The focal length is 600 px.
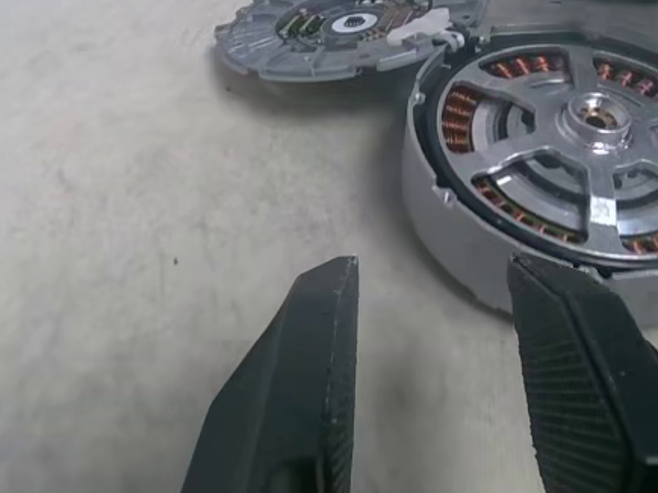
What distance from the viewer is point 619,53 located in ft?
0.441

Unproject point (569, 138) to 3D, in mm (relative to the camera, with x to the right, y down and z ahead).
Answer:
(49, -22, 117)

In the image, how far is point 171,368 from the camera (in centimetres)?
11.0

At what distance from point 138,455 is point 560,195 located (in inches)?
3.44

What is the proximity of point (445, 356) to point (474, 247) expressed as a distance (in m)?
0.021

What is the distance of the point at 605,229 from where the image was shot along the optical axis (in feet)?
0.335

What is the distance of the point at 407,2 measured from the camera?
0.164m

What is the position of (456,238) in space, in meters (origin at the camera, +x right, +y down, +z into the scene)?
(0.023, -0.001, 0.106)

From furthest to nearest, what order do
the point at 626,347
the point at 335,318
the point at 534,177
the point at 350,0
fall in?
the point at 350,0 → the point at 534,177 → the point at 335,318 → the point at 626,347

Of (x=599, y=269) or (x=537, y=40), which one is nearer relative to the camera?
(x=599, y=269)

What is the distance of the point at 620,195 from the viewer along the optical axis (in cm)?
11.0

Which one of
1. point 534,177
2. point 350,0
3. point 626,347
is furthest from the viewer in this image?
point 350,0

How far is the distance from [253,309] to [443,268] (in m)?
0.039

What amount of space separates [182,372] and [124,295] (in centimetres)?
2.3

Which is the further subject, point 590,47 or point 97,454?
point 590,47

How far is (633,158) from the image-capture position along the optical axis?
0.379ft

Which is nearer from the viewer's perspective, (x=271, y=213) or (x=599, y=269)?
(x=599, y=269)

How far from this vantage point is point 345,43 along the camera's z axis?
14.9cm

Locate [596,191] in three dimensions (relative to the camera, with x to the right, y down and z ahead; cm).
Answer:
(5.0, -1.0, 10.8)

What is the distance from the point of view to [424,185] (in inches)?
4.38

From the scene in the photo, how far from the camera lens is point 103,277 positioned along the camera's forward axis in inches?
4.93

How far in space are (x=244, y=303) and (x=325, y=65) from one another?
2.31 inches
